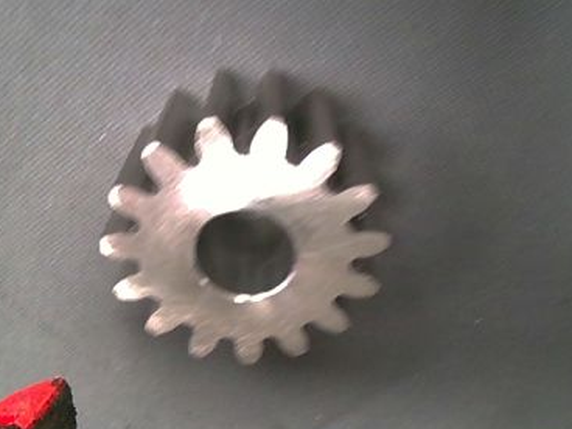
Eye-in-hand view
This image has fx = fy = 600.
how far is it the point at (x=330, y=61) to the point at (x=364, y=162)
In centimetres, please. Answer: 1.8 cm
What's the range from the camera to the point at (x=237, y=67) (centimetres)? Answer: 10.0 cm
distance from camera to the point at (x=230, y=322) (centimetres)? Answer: 9.4 cm
